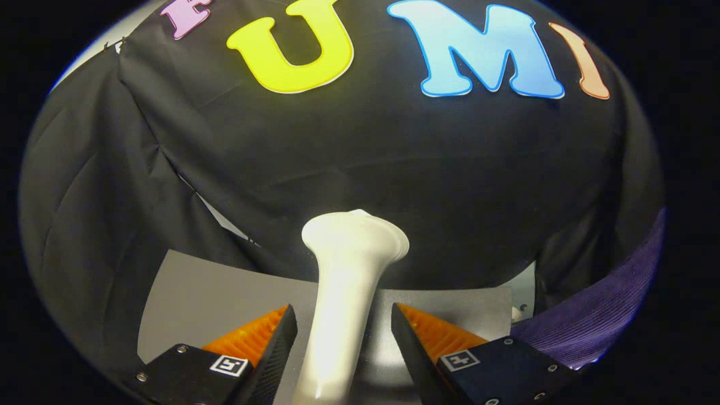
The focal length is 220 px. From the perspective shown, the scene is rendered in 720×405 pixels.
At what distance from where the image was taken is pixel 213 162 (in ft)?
1.985

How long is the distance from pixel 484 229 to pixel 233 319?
2.045 feet

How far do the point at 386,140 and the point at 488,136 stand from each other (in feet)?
0.785

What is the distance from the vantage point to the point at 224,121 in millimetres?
514

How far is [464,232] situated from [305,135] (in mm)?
532

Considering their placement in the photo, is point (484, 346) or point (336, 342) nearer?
point (484, 346)

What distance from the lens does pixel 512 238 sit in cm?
54.9

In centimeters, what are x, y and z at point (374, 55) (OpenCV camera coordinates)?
(4.0, -35.8, 37.3)

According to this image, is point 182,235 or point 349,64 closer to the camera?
point 349,64

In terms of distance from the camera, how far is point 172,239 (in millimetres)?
604

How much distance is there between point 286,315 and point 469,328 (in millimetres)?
139

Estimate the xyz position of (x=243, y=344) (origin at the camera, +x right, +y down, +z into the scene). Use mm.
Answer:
(-56, 81, 77)

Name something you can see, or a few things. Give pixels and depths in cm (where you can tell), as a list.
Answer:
- purple ribbed garment [597,316]
- grey tabletop [203,302]: 21.4 cm
- black cloth wall [372,152]: 53.3 cm
- white garment steamer [342,281]: 15.1 cm

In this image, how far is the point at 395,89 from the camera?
0.417 m

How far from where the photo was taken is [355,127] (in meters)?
0.506

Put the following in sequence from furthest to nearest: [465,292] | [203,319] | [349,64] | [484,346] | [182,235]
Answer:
[182,235] → [349,64] → [203,319] → [465,292] → [484,346]

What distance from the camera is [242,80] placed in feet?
1.421

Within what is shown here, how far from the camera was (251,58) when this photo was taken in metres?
0.389
